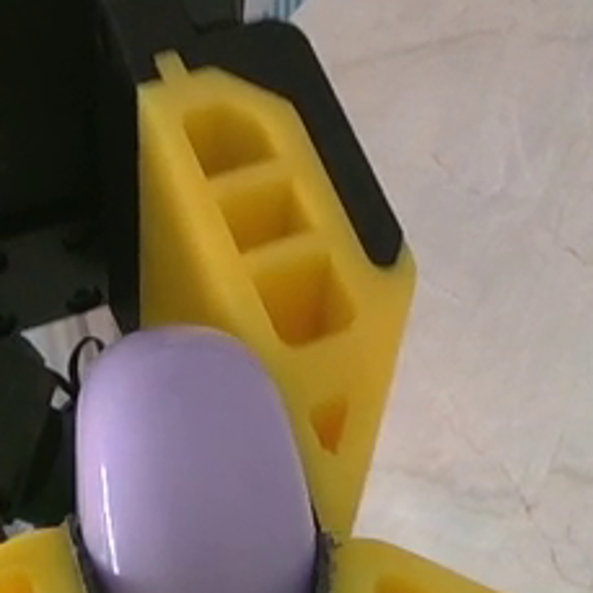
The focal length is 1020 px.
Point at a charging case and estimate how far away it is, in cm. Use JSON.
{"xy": [198, 459], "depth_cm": 8.2}
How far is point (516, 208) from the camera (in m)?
0.474
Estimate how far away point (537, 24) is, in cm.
52.8
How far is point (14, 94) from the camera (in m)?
0.145
